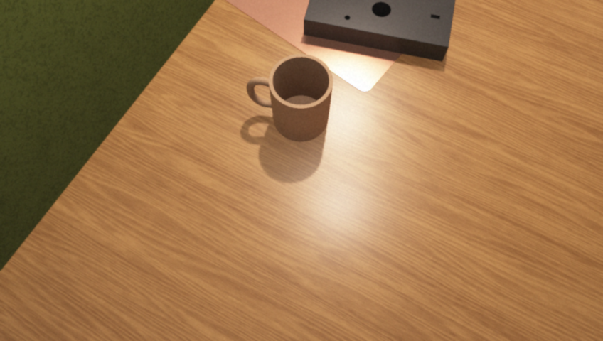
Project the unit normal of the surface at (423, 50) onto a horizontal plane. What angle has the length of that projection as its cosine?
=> About 0 degrees.
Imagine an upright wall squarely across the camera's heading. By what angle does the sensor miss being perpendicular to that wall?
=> About 23 degrees.
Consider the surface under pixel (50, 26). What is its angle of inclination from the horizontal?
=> About 90 degrees.
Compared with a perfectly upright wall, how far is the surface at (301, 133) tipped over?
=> About 1 degree.
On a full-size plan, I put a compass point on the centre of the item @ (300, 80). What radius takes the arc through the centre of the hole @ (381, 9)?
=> About 19.5 centimeters.
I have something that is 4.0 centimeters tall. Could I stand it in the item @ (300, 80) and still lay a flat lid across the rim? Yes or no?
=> Yes.
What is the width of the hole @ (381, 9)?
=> About 2.8 centimeters.
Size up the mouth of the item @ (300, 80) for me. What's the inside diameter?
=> About 6.9 centimeters.
